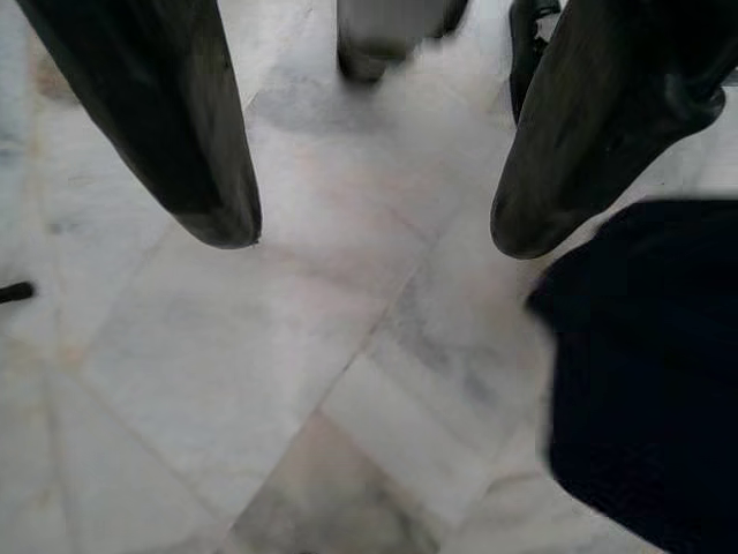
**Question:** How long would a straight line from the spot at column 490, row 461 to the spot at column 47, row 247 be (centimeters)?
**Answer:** That's roughly 70.9 centimeters.

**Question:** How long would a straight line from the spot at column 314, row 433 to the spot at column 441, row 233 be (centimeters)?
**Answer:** That's roughly 34.8 centimeters.

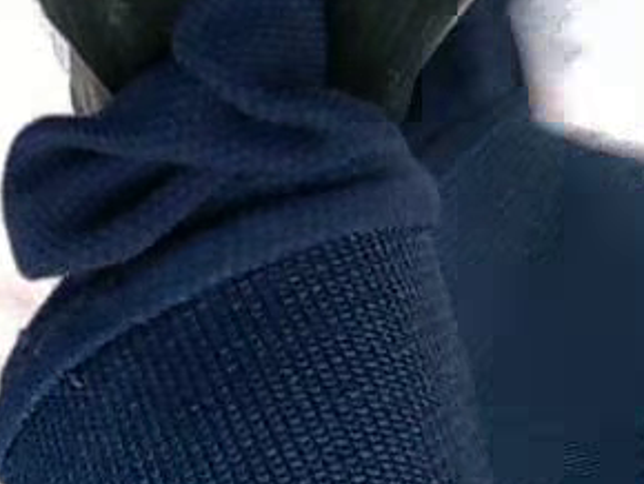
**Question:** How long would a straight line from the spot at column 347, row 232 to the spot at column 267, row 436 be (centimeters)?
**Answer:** That's roughly 1.8 centimeters.

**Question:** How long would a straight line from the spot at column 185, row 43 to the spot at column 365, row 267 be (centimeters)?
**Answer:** That's roughly 2.5 centimeters.

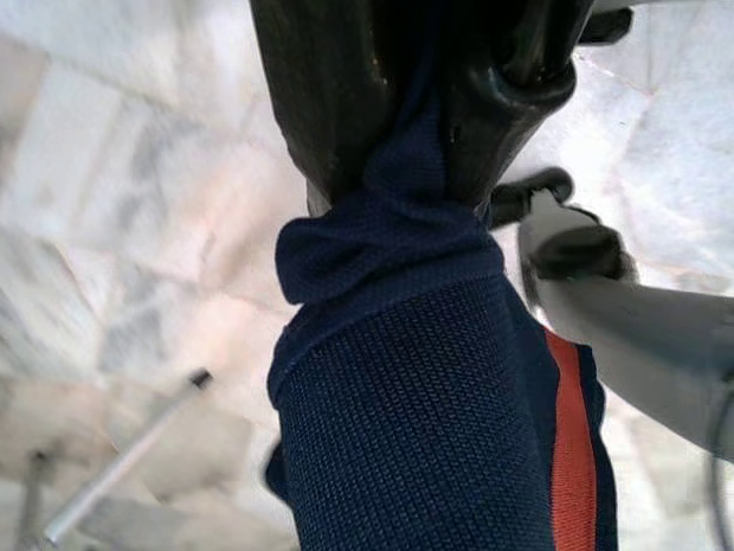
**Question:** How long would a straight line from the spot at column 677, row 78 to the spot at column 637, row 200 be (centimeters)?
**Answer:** That's roughly 17.9 centimeters.

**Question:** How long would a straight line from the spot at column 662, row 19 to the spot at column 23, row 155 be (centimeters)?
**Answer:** That's roughly 97.8 centimeters.

